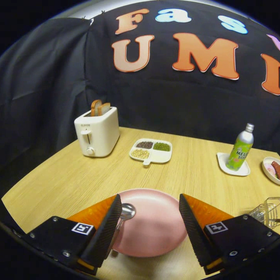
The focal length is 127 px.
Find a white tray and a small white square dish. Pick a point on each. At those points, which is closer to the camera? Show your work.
White tray: at (151, 150), depth ≈ 50.9 cm
Small white square dish: at (224, 163), depth ≈ 45.0 cm
Comparison: 45.0 < 50.9
Answer: small white square dish
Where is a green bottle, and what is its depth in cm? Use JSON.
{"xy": [240, 147], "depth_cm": 35.6}
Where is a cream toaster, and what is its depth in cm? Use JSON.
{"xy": [97, 132], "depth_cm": 41.1}
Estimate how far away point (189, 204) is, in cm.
11.9
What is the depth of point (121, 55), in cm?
60.9
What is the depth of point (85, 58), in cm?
62.1
